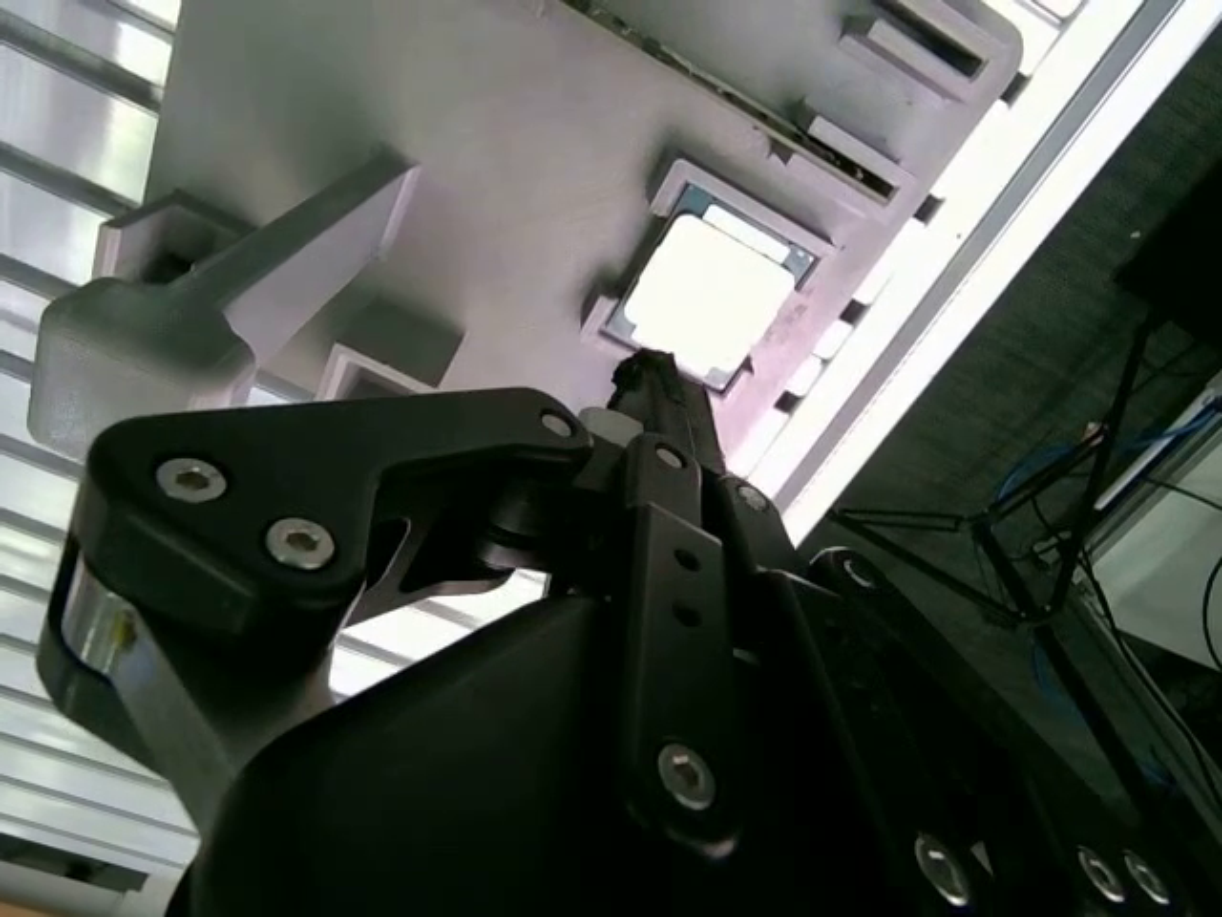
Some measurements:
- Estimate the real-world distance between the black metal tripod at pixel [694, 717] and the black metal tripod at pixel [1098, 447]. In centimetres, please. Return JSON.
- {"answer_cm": 123.2}
